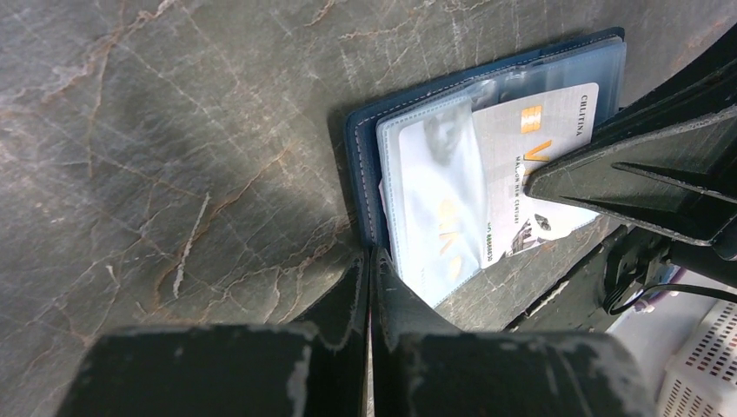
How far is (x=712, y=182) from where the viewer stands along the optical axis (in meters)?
0.15

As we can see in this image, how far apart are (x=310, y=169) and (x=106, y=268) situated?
0.06 meters

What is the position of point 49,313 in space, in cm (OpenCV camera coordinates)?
(-8.6, 2.7, 9.8)

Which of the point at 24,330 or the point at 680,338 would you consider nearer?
the point at 24,330

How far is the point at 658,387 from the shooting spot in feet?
1.98

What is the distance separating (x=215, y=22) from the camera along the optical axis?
0.315ft

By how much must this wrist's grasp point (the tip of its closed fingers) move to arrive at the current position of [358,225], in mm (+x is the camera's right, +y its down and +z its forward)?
(-4, -12, -3)

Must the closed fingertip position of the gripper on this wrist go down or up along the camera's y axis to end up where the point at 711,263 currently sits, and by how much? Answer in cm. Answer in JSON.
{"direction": "down", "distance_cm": 2.5}

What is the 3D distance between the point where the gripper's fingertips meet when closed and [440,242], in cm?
3.2

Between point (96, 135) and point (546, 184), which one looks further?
point (546, 184)

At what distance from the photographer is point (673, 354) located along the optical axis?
58.1 centimetres

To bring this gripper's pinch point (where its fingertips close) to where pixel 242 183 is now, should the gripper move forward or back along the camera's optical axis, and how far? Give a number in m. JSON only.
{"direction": "back", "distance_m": 0.034}

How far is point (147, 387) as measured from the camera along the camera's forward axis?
0.03 metres

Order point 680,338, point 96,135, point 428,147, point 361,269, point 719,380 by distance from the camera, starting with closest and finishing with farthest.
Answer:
point 96,135
point 361,269
point 428,147
point 719,380
point 680,338

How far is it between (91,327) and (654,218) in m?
0.22

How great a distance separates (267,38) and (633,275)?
341mm

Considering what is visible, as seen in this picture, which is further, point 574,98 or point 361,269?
point 574,98

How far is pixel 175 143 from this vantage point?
0.10m

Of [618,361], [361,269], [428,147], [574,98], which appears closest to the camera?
[618,361]

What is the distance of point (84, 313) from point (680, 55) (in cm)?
34.4

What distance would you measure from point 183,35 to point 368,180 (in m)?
0.07

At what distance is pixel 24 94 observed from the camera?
81mm

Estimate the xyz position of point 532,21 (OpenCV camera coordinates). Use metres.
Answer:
(0.067, -0.081, 0.159)

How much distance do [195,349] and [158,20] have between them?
0.292ft

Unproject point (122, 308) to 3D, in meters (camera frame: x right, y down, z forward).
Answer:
(-0.073, 0.029, 0.108)

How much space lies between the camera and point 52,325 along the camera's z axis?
0.327 ft

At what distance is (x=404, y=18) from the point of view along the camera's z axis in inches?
4.94
